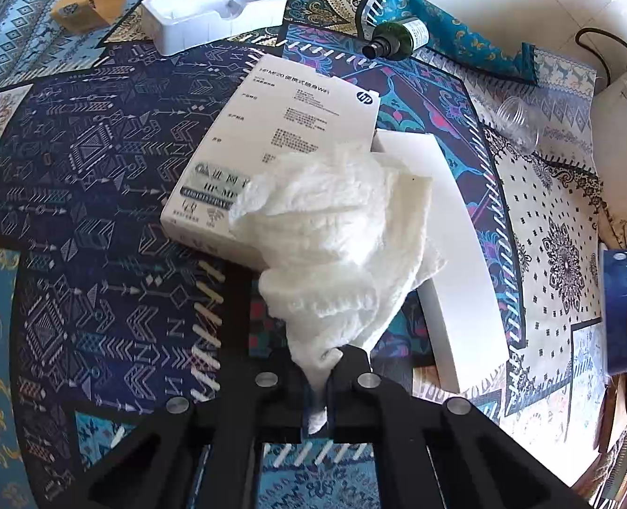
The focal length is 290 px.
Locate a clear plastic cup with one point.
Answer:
(518,120)

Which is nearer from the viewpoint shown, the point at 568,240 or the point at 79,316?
the point at 79,316

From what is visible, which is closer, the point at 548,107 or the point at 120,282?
the point at 120,282

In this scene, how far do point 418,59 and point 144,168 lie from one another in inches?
10.57

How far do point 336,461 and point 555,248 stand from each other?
26.8 centimetres

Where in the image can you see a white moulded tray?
[213,11]

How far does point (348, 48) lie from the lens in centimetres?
20.2

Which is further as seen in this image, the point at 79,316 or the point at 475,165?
the point at 475,165

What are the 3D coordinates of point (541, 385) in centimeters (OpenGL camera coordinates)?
(18.2, -10.6, -16.0)

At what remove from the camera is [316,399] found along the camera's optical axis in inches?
3.44

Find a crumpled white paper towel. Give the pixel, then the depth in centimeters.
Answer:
[332, 240], 8.7 centimeters

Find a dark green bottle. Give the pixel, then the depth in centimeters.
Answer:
[396,36], 18.2 centimeters

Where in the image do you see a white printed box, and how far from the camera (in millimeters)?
(281, 136), 117 millimeters

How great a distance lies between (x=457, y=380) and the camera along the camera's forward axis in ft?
0.410

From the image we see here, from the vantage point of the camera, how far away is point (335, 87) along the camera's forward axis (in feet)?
0.447

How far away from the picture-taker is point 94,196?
11.6 cm

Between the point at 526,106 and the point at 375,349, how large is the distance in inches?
10.32

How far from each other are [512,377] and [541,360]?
44 millimetres

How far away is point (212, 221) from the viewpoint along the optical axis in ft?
0.325

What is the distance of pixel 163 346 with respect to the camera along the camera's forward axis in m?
0.109

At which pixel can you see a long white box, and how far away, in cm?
(454, 249), 14.4 cm

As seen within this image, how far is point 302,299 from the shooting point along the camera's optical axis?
8.7 centimetres

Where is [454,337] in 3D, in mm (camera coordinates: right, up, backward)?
(71, -42, -130)
